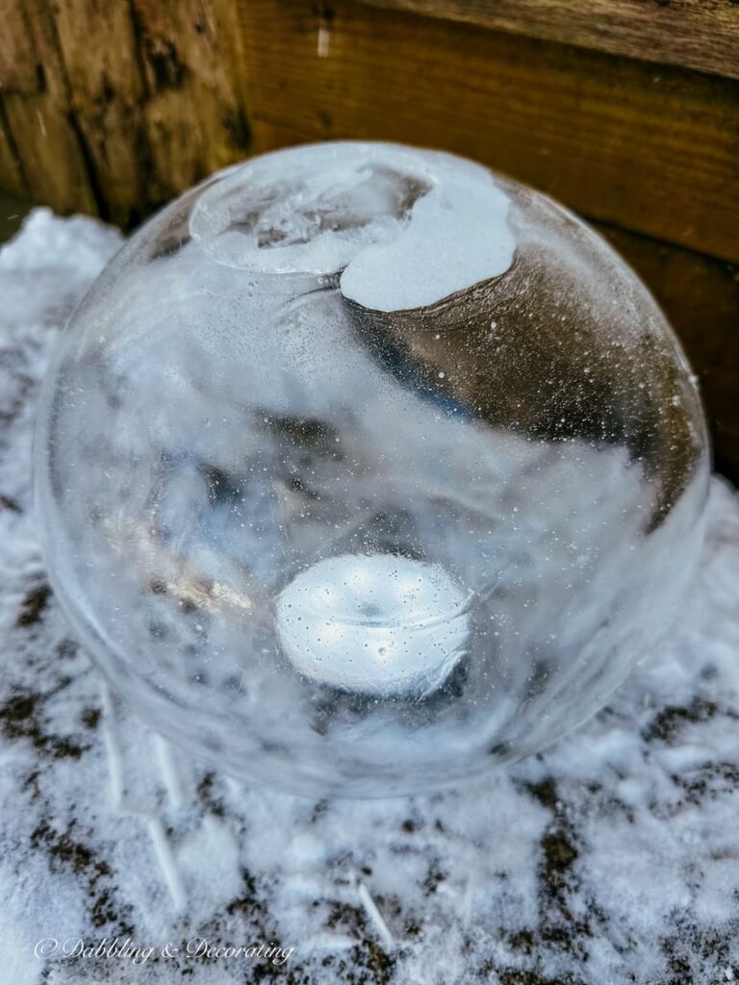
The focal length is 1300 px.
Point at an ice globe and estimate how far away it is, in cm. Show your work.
Pixel: (366, 472)
Opposite edges: (36, 462), (705, 477)
Size in pixels = √((705 - 36)² + (477 - 462)²) = 669 px
Actual size ≈ 20.0 cm
Depth = focal length × actual size / size in pixels = 1300 × 20.0 / 669 = 38.9 cm
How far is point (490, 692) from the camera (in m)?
0.391
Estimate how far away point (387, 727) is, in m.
0.391
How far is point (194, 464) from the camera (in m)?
0.378
